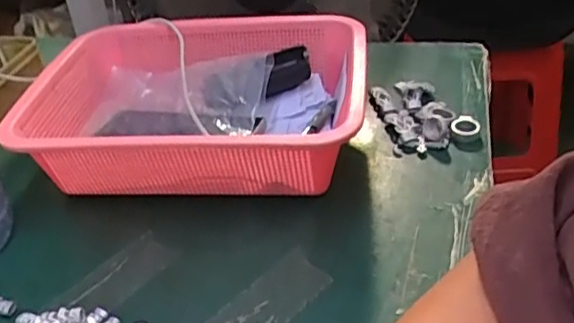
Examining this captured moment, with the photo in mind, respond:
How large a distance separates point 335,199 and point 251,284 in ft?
0.37

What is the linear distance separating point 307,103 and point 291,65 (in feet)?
0.15

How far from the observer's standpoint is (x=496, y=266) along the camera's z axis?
11.97 inches

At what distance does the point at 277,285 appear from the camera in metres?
0.43

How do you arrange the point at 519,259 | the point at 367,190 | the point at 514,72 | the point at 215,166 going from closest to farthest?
1. the point at 519,259
2. the point at 215,166
3. the point at 367,190
4. the point at 514,72

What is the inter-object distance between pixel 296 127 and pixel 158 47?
0.17 m

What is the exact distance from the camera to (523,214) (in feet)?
0.98

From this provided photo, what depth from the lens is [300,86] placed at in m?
0.58

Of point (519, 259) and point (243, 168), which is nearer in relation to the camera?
point (519, 259)

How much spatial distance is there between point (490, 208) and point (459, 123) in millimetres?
249

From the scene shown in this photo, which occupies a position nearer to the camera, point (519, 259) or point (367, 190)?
point (519, 259)

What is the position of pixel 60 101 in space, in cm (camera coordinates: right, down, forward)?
(-21.5, -5.6, 55.9)

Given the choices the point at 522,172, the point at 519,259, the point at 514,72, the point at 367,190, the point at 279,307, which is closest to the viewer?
the point at 519,259

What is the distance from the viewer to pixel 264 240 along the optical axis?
0.47m

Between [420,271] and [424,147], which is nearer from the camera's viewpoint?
[420,271]

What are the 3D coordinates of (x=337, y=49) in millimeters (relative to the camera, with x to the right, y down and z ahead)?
(47, -104, 557)

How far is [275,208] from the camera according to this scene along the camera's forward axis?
502mm

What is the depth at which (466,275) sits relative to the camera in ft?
1.06

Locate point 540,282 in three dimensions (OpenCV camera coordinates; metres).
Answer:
(0.121, 0.058, 0.291)

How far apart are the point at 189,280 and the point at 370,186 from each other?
17.4 centimetres

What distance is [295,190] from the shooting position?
49.3 centimetres

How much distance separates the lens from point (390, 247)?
454mm

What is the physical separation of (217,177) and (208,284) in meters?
0.09
